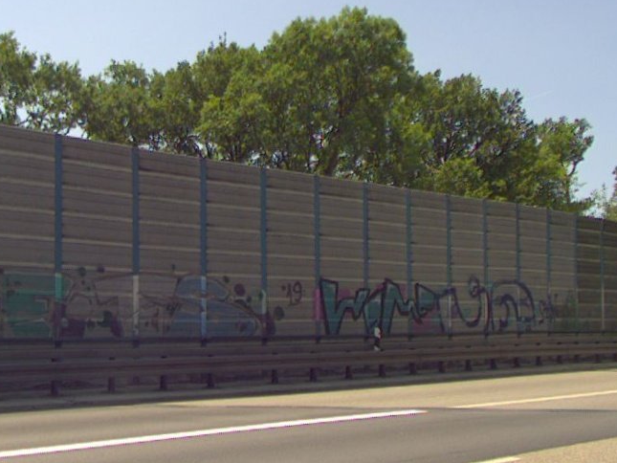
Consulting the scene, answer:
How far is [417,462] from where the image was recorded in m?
9.92

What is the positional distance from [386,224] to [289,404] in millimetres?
10868

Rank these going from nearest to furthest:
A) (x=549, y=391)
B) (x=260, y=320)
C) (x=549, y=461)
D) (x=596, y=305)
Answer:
(x=549, y=461), (x=549, y=391), (x=260, y=320), (x=596, y=305)

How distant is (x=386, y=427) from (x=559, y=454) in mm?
2898

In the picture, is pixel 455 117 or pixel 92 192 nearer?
pixel 92 192

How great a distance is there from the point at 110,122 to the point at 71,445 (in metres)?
42.3

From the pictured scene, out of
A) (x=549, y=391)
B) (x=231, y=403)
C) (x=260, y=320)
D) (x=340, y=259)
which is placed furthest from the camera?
(x=340, y=259)

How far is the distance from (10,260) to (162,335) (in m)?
3.98

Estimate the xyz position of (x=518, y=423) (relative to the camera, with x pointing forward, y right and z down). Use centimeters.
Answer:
(1428, 293, 266)

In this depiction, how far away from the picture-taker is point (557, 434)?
1287 centimetres

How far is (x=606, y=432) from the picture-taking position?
13059mm

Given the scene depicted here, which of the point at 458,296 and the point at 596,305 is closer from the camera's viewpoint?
the point at 458,296

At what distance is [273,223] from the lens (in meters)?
23.0

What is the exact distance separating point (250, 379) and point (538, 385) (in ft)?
21.2

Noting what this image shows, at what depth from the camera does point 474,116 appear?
247ft

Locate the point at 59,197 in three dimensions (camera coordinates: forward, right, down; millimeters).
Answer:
(18137, -4827, -662)

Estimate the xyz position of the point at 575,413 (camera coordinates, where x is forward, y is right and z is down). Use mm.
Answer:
(15905, 4082, 2784)

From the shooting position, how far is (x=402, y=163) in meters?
64.4

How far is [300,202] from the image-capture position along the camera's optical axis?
78.4 feet

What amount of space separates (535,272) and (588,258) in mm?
3857

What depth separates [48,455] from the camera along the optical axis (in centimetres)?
974

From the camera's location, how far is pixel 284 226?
23.3m

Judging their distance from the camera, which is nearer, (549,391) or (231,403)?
(231,403)
